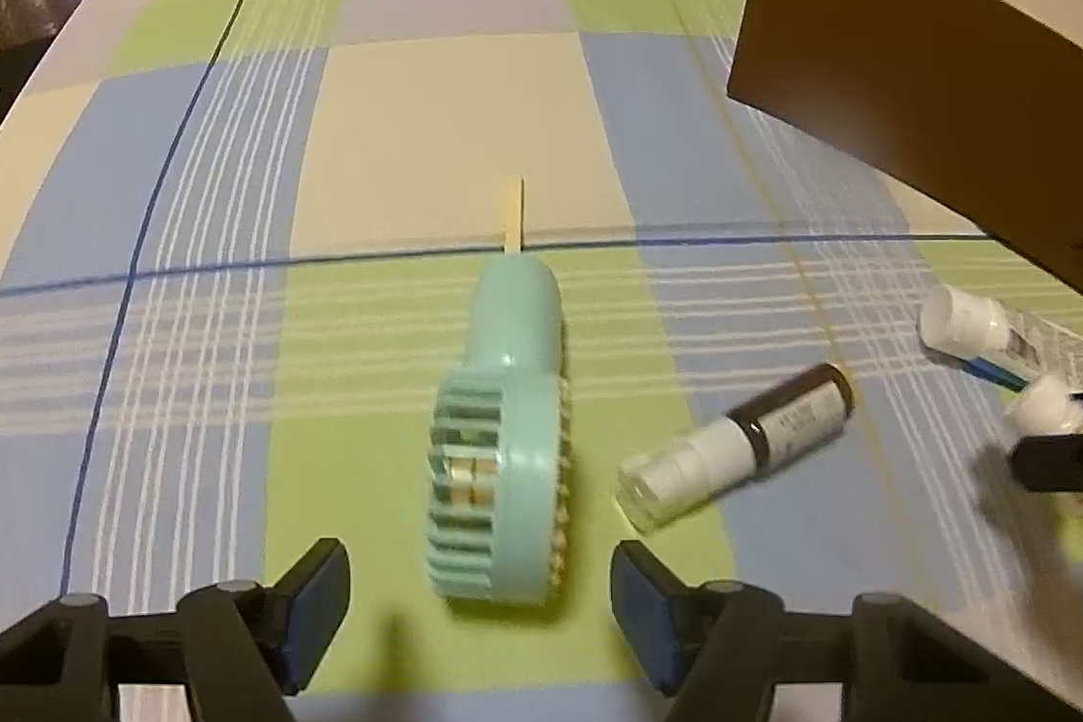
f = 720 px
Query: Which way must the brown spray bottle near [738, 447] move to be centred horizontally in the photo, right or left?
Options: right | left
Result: left
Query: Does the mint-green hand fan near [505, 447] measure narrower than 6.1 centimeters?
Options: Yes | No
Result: Yes
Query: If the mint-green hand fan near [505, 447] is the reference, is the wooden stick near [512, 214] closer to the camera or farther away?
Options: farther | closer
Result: farther
